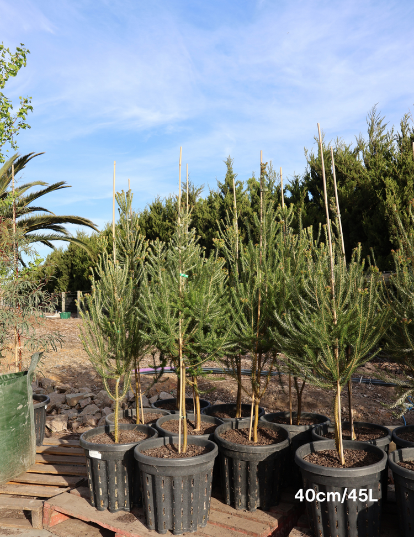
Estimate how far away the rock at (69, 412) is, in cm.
547.7
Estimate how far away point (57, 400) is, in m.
5.836
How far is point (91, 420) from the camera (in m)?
5.164
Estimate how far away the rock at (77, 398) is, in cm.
578.5
